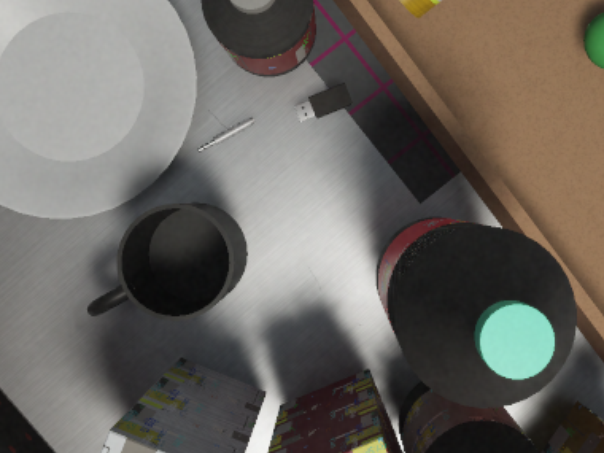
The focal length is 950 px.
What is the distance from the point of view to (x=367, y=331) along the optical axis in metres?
0.693

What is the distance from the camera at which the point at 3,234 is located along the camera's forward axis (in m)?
0.700

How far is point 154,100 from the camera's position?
2.249ft

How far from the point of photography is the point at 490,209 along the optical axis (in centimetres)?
67.9

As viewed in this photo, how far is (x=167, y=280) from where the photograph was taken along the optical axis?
0.693m

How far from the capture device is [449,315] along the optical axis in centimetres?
42.0

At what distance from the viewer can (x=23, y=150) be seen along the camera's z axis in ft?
2.273

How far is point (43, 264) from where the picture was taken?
27.56 inches
